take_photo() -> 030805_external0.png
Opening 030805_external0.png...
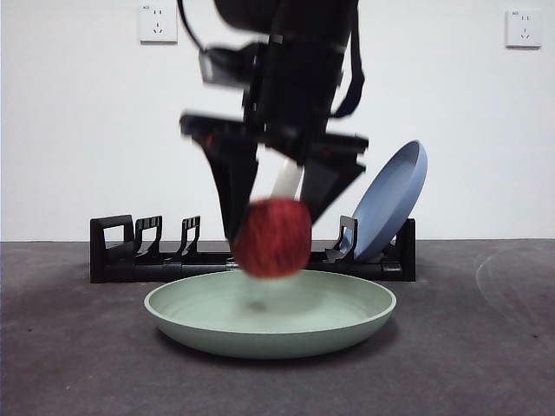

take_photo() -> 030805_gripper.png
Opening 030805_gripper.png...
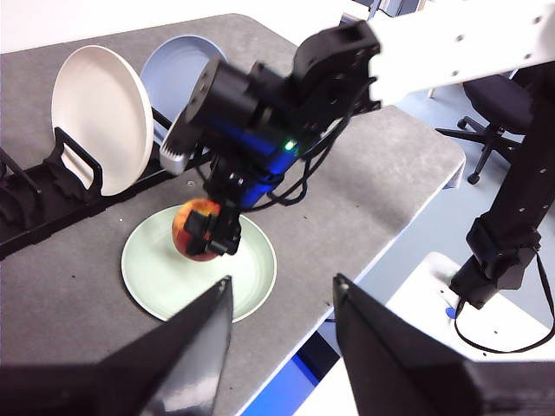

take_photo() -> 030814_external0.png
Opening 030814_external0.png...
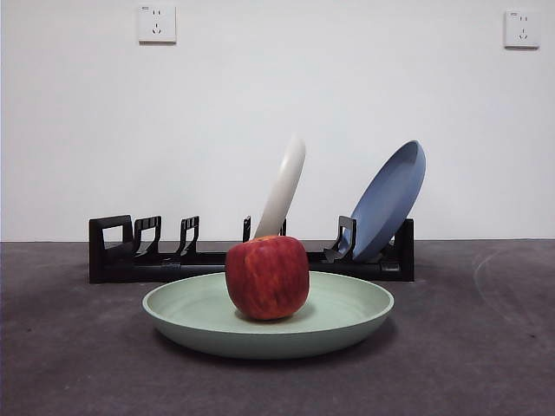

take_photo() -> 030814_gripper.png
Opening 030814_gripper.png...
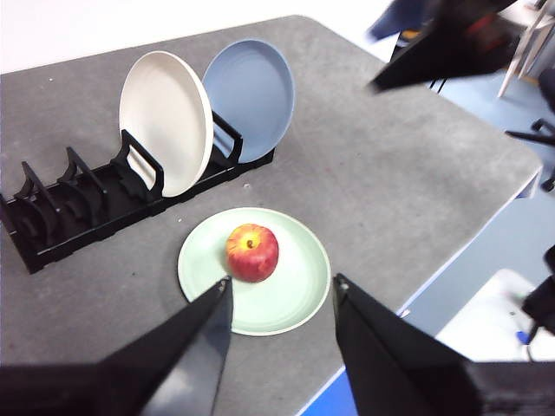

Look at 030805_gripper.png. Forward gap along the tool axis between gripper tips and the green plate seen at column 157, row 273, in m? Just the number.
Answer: 0.350
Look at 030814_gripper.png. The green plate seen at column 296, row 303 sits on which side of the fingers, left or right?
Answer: right
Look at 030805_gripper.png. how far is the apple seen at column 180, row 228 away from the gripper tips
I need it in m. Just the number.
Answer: 0.367
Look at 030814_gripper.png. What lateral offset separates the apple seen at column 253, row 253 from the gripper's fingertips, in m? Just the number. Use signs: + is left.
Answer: 0.038
